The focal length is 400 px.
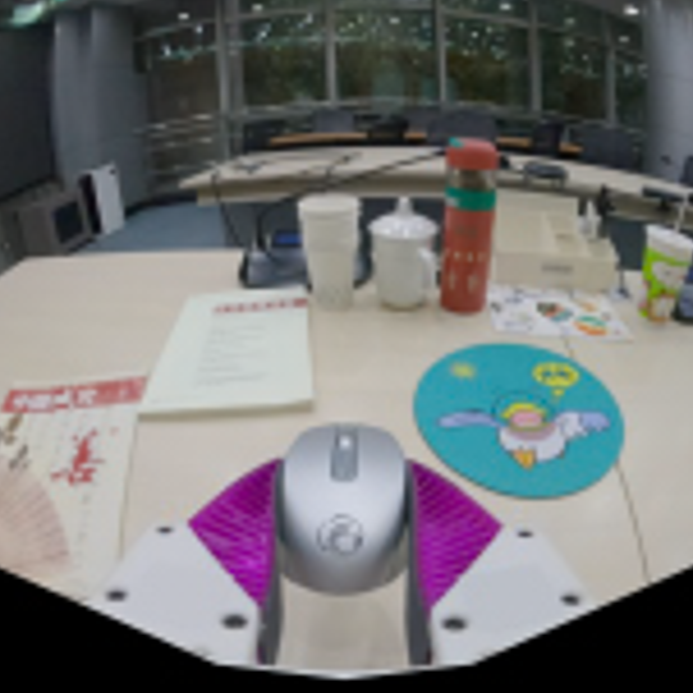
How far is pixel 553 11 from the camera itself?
3288 mm

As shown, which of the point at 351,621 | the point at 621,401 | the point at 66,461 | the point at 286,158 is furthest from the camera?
the point at 286,158

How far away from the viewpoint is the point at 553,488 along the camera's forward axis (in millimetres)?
279

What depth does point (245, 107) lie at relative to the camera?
4506mm

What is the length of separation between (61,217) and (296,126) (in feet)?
9.715

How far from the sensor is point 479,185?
43.2cm

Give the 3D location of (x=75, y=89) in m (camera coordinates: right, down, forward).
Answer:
(-3.147, -2.874, 3.051)

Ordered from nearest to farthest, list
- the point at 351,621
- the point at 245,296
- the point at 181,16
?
the point at 351,621 < the point at 245,296 < the point at 181,16

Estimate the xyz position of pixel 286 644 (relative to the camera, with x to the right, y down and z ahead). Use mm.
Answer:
(-36, 187, 194)

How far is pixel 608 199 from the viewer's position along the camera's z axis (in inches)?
21.04

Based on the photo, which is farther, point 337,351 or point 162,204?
point 162,204

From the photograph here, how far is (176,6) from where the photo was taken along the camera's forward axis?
11.571 feet

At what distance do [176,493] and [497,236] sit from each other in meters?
0.582

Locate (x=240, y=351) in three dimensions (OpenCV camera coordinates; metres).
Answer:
(-0.121, 0.006, 0.452)

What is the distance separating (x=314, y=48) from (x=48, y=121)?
11.076 feet

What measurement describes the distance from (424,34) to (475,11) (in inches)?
31.45

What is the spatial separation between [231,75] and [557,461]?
5.536 m

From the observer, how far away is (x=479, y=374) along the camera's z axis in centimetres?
41.1

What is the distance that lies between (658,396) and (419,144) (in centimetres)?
302.5

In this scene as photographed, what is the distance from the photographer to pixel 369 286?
1.978 feet

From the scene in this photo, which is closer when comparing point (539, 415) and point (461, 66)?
point (539, 415)

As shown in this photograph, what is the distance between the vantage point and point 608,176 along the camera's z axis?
164.1cm
